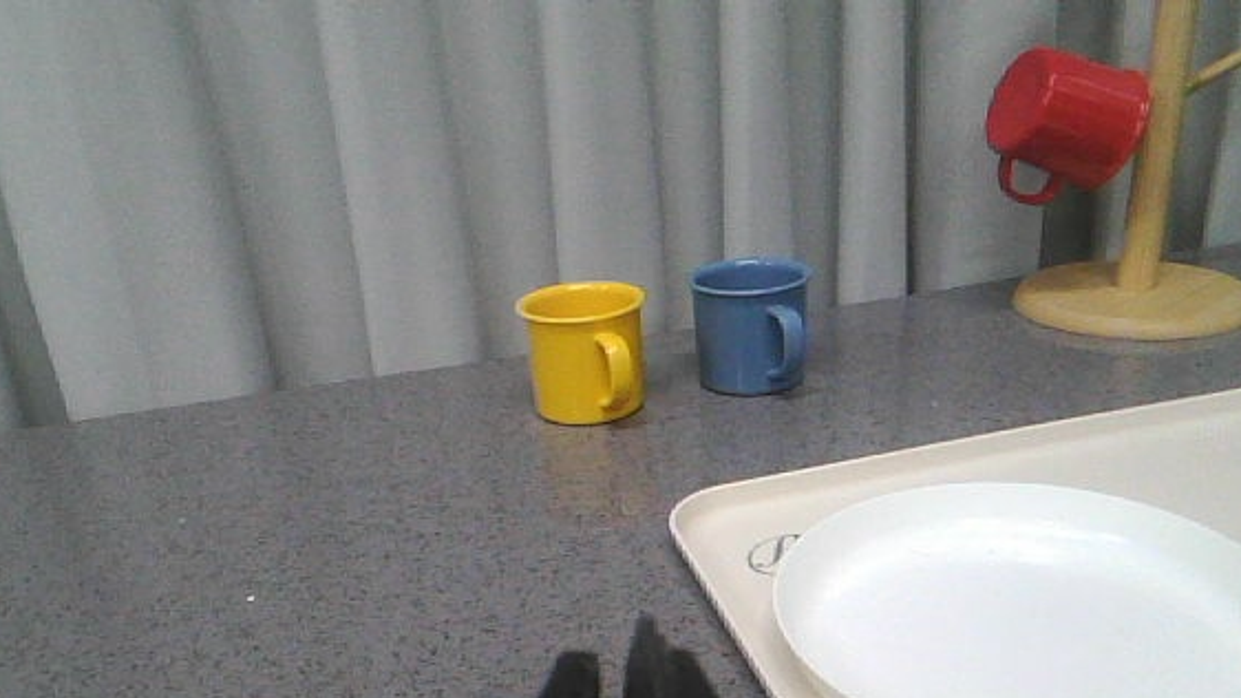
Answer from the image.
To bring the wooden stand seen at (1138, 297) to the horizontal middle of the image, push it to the left.
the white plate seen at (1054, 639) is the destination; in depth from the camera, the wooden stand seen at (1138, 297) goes closer
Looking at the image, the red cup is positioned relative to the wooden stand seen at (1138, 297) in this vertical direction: up.
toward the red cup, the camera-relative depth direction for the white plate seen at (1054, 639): farther
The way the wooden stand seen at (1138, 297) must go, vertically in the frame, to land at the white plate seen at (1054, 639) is down.
